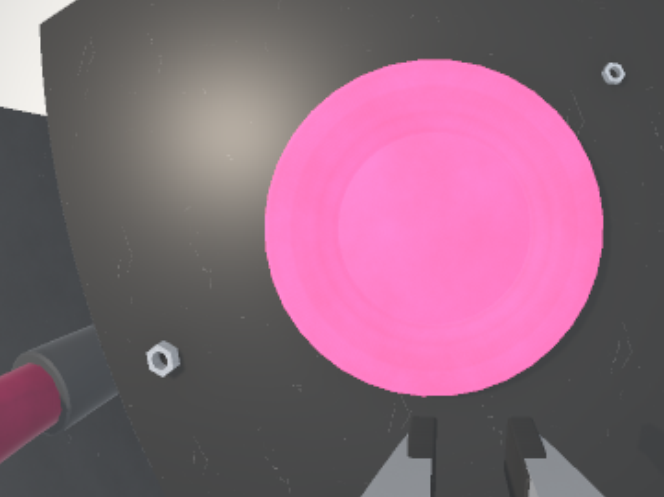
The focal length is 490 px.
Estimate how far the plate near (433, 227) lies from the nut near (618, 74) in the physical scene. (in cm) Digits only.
20.2
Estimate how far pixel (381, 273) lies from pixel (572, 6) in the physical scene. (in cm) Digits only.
27.6
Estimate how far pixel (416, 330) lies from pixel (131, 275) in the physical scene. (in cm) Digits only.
25.8
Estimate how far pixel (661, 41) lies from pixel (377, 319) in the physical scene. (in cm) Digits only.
34.2
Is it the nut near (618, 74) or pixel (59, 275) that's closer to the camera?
nut near (618, 74)
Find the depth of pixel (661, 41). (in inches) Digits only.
12.8
